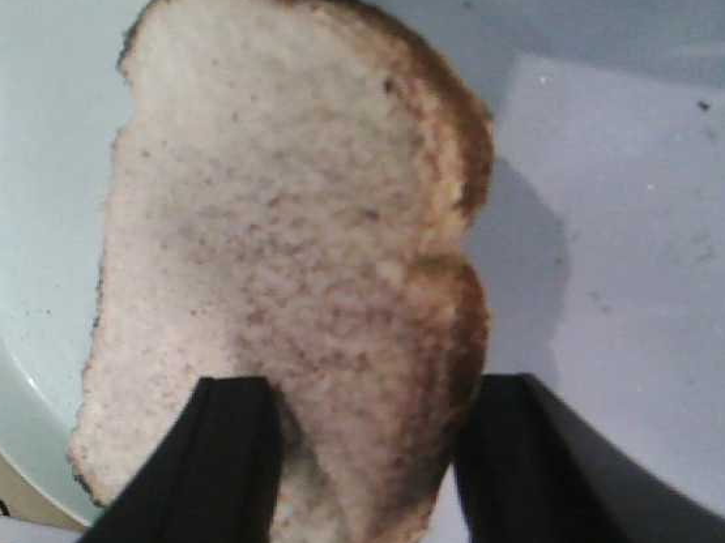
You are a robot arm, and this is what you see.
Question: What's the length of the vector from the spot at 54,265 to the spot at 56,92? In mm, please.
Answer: 54mm

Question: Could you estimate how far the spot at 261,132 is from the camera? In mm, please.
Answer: 114mm

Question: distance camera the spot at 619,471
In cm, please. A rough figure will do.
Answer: 8cm

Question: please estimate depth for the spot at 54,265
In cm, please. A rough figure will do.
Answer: 20cm

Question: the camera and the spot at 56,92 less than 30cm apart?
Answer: yes

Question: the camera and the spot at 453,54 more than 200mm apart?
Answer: no

